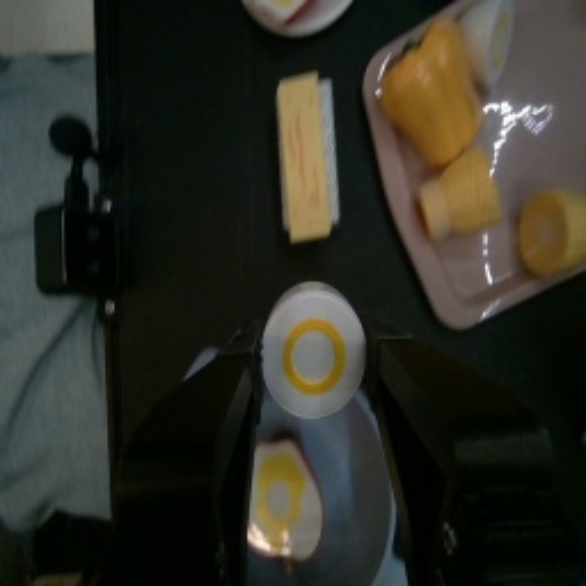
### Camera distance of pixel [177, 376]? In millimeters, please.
289 mm

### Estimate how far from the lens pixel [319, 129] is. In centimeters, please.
24.9 cm

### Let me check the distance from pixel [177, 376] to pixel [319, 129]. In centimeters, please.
18.0 cm

